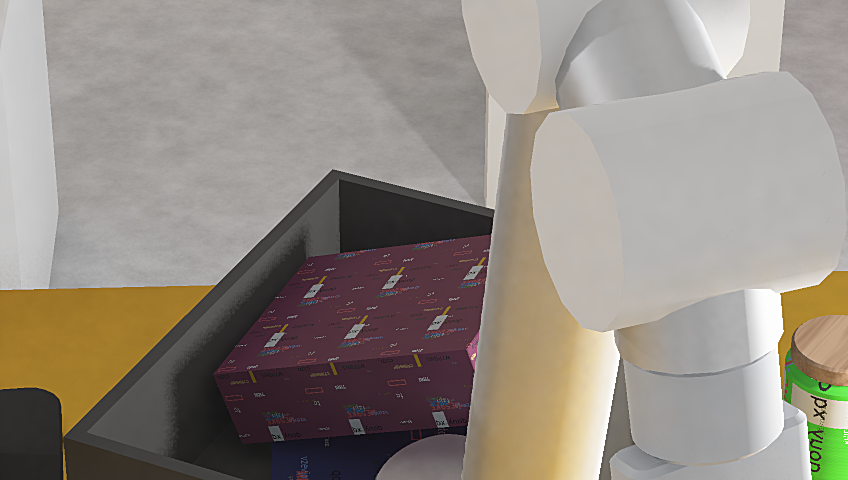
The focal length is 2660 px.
**How much greater is the camera distance to the spot at pixel column 277, row 367 than to the spot at pixel column 549, row 471 (feet)?**
1.4 feet.

**How far is the spot at pixel column 375, row 296 from me, looking through this camera (feet)?**
6.5 feet.

**Compare the depth of the spot at pixel column 210, row 274 and the box near column 363, row 345; which is closer to the camera?**
The box near column 363, row 345.

